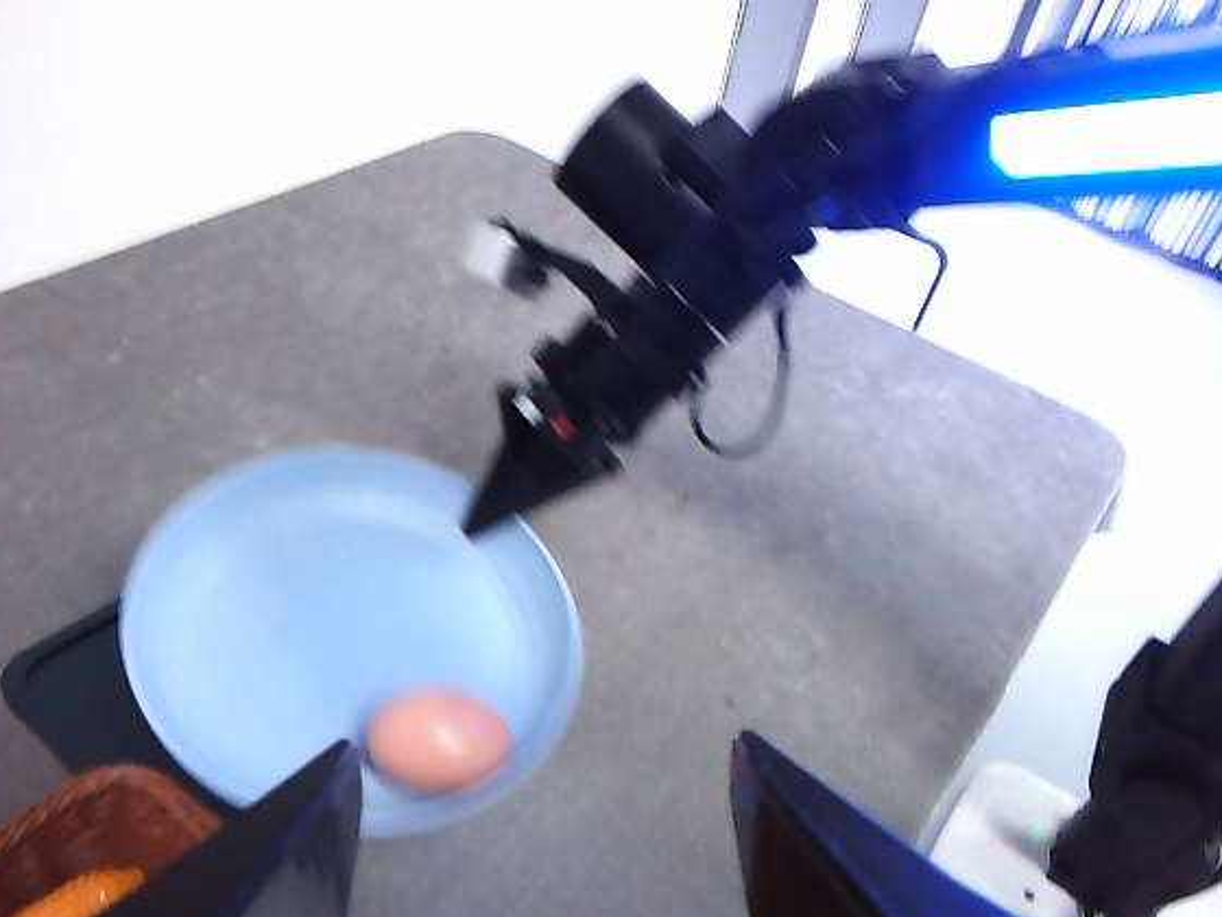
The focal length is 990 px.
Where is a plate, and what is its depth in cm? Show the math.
Position in the image: (306, 588)
Edges: (127, 584), (577, 689)
Apparent span = √((577 - 127)² + (689 - 584)²) = 462 px
Actual span ≈ 22.4 cm
Depth = focal length · actual span / apparent span = 990 · 22.4 / 462 = 48.0 cm
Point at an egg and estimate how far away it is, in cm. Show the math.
Position in the image: (437, 741)
Edges: (367, 740), (511, 740)
Apparent span = 511 - 367 = 144 px
Actual span ≈ 6.9 cm
Depth = focal length · actual span / apparent span = 990 · 6.9 / 144 = 47.4 cm
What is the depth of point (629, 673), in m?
0.621
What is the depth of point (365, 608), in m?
0.517
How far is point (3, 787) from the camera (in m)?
0.511
